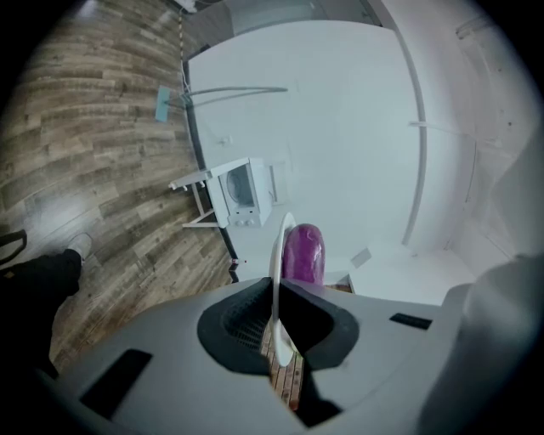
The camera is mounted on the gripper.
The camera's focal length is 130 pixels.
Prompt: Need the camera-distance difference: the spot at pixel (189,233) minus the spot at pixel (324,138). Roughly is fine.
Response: 17 cm

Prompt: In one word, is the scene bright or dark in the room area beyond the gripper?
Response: Bright

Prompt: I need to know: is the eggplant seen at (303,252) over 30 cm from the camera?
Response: No

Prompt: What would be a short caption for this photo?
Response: Gripper holding a white plate

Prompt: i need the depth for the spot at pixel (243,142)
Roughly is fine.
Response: 95 cm

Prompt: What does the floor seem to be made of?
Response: Wood or wood-look planks

